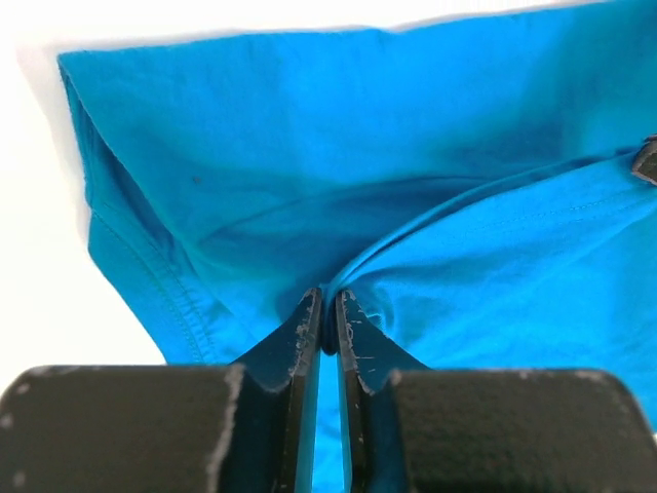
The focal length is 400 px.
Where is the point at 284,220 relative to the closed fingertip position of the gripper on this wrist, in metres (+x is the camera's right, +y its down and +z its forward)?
(-0.017, -0.029, 0.009)

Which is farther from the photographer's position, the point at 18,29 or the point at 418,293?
the point at 418,293

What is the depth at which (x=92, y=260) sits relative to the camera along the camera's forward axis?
0.145m

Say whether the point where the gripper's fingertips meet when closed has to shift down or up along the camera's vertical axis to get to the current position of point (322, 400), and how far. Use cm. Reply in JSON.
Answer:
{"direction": "down", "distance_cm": 6.0}

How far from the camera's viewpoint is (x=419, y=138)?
0.173 m

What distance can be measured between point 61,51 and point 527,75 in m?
0.182

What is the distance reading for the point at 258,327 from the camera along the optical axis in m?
0.177

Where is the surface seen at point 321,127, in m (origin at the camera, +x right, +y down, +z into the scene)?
(-0.004, -0.047, 0.156)

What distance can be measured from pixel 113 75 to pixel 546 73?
0.179m

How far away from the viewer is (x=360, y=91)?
0.515 feet

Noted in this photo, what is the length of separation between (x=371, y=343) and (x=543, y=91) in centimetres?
16.1

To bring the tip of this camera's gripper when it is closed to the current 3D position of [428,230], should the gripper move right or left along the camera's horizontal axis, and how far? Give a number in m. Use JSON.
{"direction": "right", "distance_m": 0.043}

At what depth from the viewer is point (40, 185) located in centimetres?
13.2

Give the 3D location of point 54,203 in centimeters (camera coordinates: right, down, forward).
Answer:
(-9.5, -1.6, 13.6)

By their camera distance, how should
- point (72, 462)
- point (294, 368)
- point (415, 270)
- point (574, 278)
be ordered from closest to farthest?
point (72, 462) < point (294, 368) < point (415, 270) < point (574, 278)

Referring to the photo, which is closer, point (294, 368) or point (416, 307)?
point (294, 368)

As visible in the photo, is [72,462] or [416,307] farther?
[416,307]

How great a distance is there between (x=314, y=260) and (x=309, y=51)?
79mm

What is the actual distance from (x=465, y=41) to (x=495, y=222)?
0.079 meters

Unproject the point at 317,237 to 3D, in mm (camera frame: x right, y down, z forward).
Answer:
(-6, -5, 164)

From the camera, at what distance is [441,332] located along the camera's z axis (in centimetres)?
21.3

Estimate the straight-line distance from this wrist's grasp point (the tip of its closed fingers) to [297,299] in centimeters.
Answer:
2.4

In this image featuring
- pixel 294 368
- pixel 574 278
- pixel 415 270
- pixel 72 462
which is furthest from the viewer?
pixel 574 278

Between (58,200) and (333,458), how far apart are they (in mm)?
189

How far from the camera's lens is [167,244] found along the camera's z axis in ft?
0.495

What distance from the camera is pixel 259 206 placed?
15.4cm

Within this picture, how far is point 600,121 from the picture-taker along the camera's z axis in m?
0.201
